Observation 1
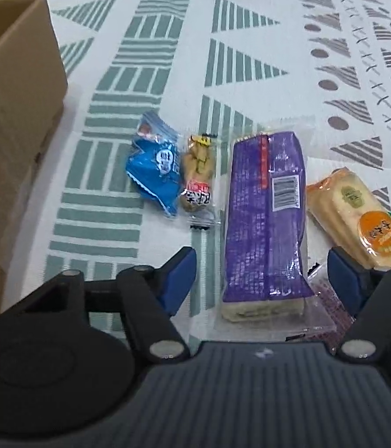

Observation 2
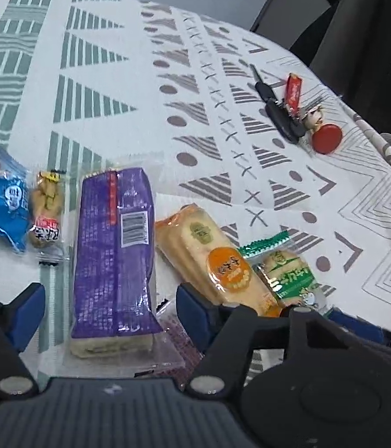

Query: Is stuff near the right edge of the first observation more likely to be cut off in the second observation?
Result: no
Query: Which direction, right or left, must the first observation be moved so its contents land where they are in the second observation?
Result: left
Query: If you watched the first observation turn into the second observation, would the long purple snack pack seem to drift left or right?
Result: left
